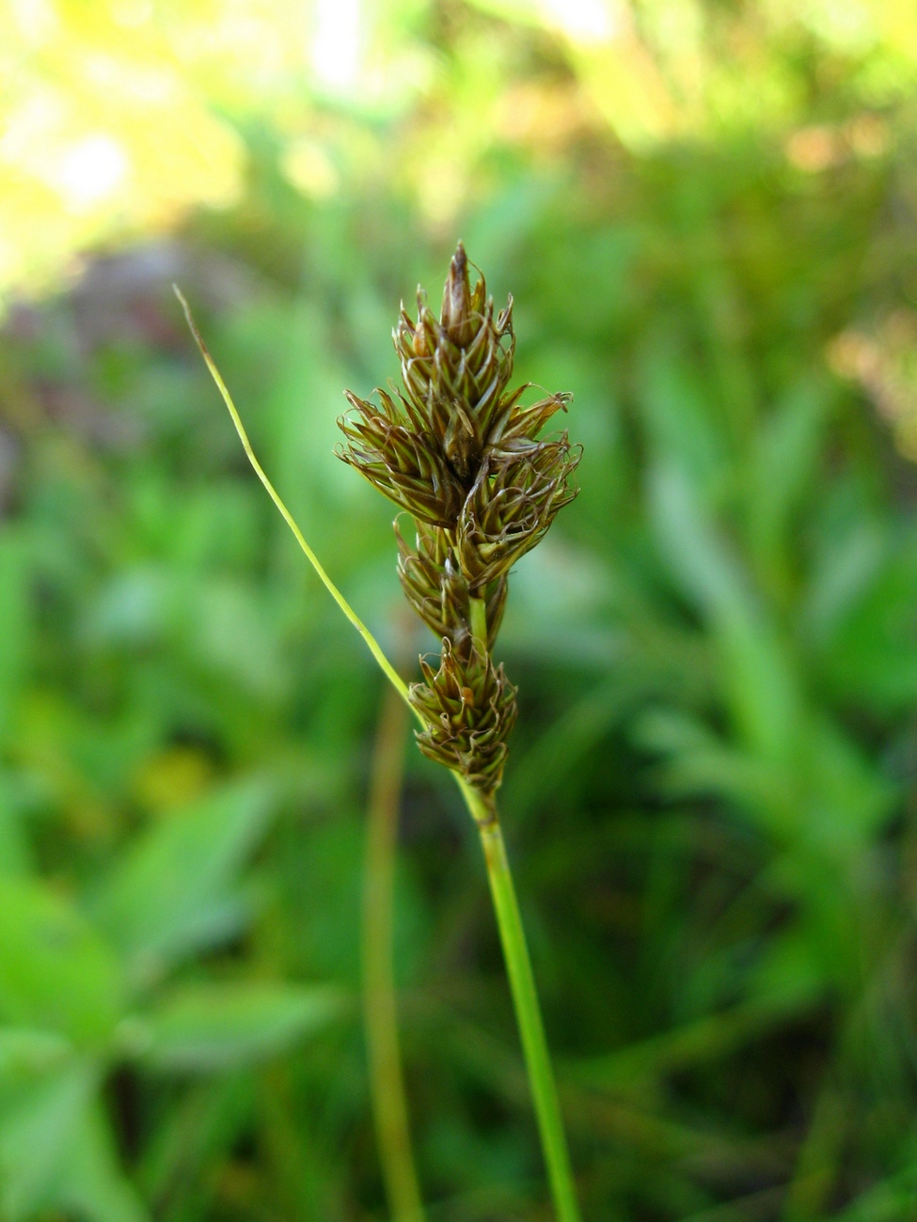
Input: How wide does the carex leporina specimen measure?
Output: ~0.012m.
Input: Guess the length of the carex leporina specimen.
Output: ~0.030m.
